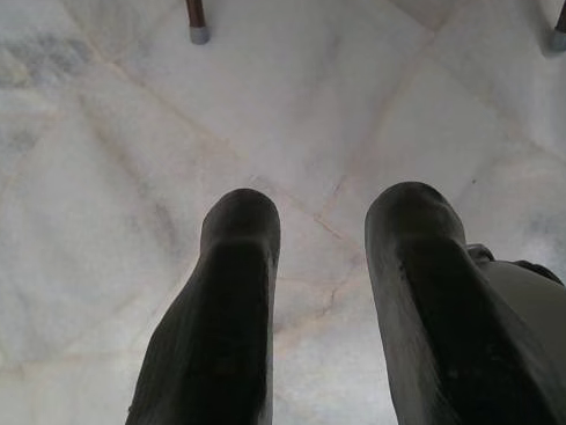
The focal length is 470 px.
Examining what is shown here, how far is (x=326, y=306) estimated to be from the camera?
1.834 feet

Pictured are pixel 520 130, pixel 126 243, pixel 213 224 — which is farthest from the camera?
pixel 126 243

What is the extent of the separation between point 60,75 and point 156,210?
202 mm

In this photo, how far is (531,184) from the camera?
50.3cm

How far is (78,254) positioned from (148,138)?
0.174 m

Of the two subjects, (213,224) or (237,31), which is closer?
(213,224)

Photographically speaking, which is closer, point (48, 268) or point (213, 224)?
point (213, 224)

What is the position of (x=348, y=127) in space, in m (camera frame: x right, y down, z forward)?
(0.074, -0.095, 0.527)

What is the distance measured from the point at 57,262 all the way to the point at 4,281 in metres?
0.079

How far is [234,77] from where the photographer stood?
0.538m

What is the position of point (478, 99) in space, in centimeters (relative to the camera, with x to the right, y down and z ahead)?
(21.1, -12.3, 50.1)

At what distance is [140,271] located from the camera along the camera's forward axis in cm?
59.0

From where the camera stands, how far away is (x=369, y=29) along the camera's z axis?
20.03 inches

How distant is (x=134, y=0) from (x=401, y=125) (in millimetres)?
341

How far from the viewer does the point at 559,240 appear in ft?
1.659

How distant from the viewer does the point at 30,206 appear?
0.597 metres

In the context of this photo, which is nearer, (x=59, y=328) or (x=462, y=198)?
(x=462, y=198)

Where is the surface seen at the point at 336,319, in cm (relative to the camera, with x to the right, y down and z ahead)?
(6.3, 12.4, 55.9)

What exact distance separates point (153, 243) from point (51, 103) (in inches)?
8.38

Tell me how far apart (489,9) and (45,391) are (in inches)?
27.78

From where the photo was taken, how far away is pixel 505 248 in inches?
20.33

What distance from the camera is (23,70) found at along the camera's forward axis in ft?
1.890

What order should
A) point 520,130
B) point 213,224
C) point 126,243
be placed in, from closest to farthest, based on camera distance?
point 213,224 < point 520,130 < point 126,243
